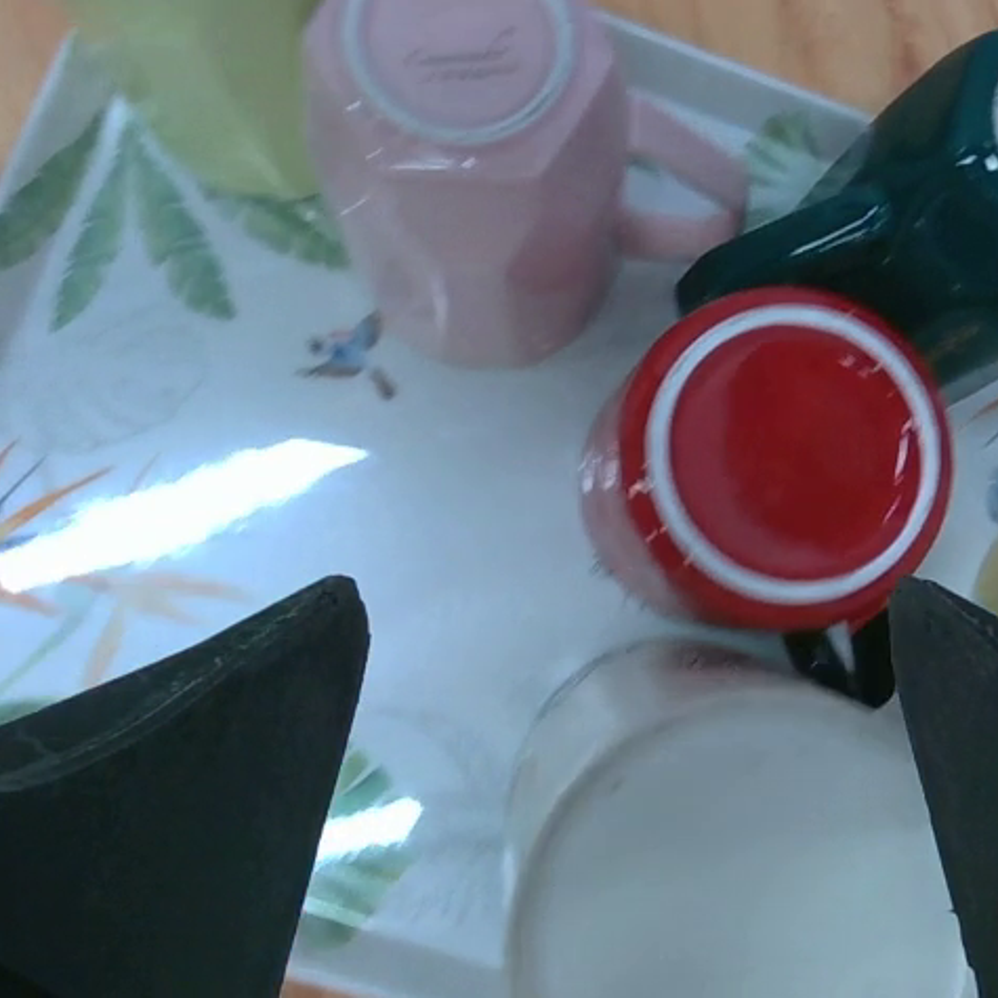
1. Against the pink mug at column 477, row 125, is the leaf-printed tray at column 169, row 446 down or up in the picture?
down
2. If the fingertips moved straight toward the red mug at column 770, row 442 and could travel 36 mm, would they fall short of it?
Yes
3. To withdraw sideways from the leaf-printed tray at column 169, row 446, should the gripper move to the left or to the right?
right
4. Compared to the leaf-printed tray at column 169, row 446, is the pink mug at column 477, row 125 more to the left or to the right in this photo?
right
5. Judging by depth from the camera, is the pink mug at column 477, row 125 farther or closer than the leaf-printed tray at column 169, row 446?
closer
